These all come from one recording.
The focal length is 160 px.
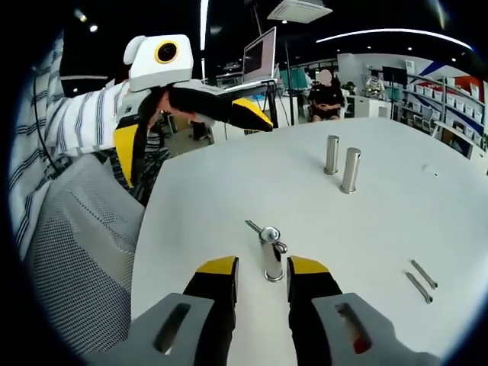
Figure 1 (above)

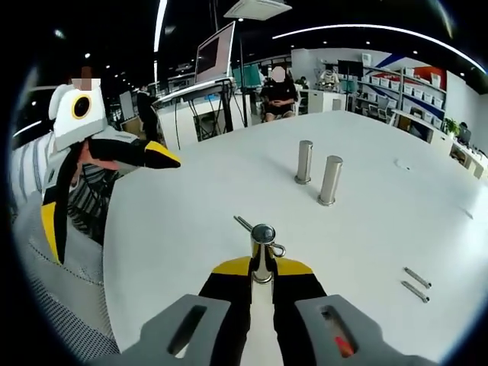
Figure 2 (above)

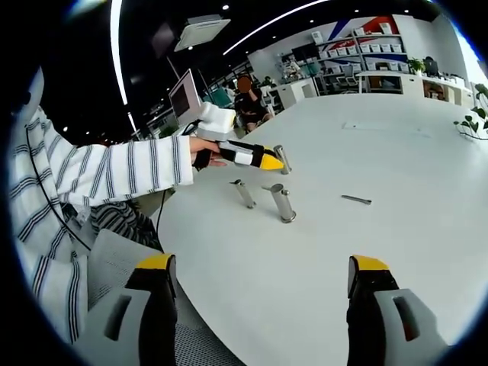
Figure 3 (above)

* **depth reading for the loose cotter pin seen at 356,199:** 22.0 centimeters
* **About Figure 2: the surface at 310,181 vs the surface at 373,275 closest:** the surface at 373,275
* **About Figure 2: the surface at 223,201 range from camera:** 22.3 centimeters
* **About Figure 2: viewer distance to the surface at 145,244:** 16.4 centimeters
